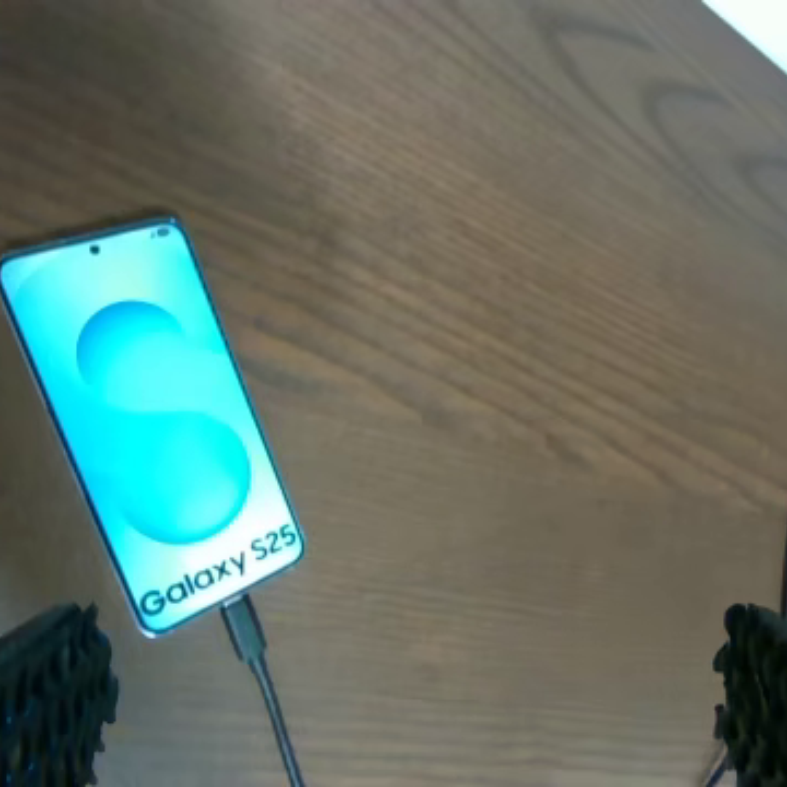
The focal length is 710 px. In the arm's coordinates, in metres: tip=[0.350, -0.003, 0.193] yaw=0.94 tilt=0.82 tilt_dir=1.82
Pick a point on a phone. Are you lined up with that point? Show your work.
Phone: at (103, 294)
Going straight down, the gripper lands at: (115, 549)
Error right in the picture ≈ -0.011 m
Error up in the picture ≈ 0.092 m
Picture right, in the arm's axes = (cos(yaw), sin(yaw)) = (cos(0.94), sin(0.94)) = (0.590, 0.808)
Picture up, in the arm's axes = (-sin(yaw), cos(yaw)) = (-0.808, 0.590)
Move = error right · picture right + error up · picture up = -0.011 · (0.590, 0.808) + 0.092 · (-0.808, 0.590) = (-0.081, 0.045) m
New position = tip + move = (0.350, -0.003) + (-0.081, 0.045) = (0.269, 0.042) m
Distance to move = √((-0.081)² + 0.045²) = 0.093 m
Lined up (within 0.02 m)? 0.093 ≥ 0.02, so no
